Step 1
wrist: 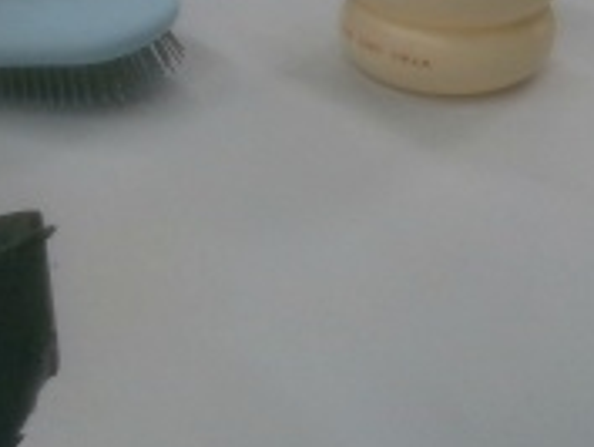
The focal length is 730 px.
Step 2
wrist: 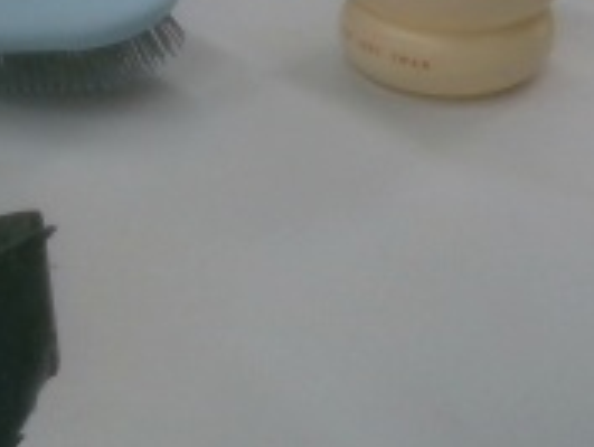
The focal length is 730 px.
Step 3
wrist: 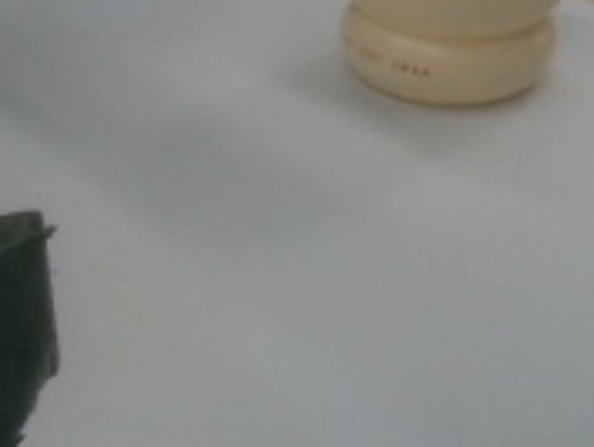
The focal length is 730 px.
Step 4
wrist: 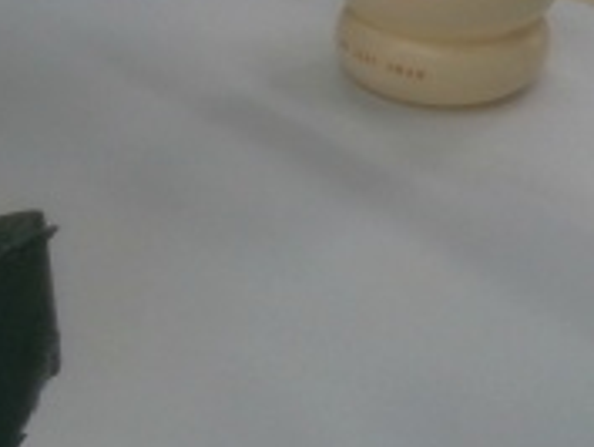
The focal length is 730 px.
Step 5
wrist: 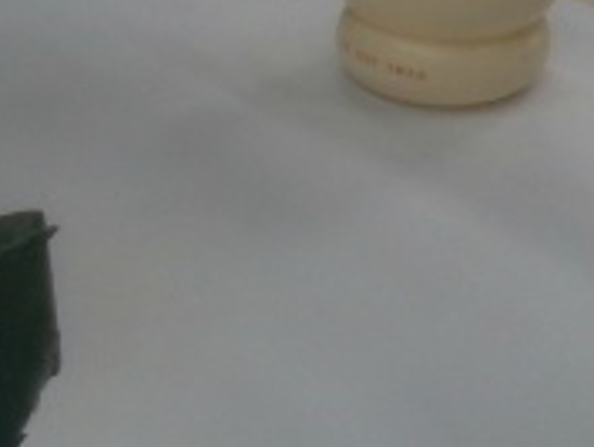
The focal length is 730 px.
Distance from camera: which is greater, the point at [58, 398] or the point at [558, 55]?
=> The point at [558, 55].
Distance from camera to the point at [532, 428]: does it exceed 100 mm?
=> Yes.
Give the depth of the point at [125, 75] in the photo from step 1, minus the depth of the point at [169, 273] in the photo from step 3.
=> 105 mm.
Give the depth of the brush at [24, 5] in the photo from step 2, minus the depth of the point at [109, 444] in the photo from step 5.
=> 126 mm.
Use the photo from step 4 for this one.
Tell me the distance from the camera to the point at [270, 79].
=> 354 mm.
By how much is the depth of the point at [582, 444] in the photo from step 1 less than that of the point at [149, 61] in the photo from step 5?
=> 187 mm.
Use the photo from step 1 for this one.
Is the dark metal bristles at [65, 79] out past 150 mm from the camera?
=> Yes.
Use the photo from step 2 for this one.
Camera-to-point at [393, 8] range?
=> 307 mm.
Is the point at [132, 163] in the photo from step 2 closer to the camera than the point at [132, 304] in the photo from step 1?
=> No.
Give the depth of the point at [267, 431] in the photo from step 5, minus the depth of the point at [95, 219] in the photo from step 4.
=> -73 mm.
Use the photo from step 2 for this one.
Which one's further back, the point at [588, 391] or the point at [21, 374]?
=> The point at [588, 391].
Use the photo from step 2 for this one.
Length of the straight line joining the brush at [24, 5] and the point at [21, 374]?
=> 278 mm.
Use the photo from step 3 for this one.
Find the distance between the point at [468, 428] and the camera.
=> 193 mm.
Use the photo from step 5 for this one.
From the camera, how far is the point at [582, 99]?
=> 333 mm.
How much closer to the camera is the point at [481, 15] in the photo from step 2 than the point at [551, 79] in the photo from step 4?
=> 52 mm.
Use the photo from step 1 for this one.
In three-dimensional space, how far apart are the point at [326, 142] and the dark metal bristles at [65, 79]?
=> 133 mm.
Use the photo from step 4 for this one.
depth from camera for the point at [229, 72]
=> 361 mm.
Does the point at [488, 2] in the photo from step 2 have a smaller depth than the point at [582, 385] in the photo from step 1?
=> No.
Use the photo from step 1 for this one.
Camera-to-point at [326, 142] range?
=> 298 mm.
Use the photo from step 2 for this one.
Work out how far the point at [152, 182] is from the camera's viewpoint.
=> 278 mm.
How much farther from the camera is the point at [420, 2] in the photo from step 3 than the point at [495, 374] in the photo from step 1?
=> 93 mm.
